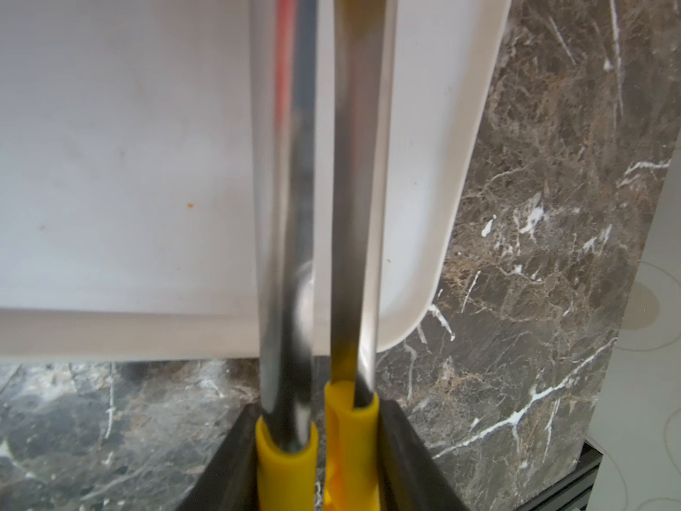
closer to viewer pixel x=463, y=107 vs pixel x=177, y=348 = pixel x=177, y=348
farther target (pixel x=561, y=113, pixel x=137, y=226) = pixel x=561, y=113
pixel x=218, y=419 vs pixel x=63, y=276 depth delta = 3.8 centimetres
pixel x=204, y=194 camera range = 9.7 centimetres
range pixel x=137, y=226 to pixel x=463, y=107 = 15.4 centimetres
